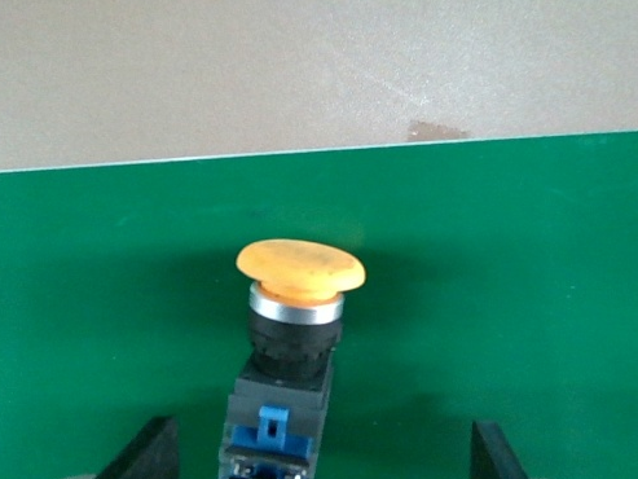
(1) Distance between end-effector fingertips and the orange-yellow button seen at [284, 376]? Write numbers in words.
Solution: Three centimetres.
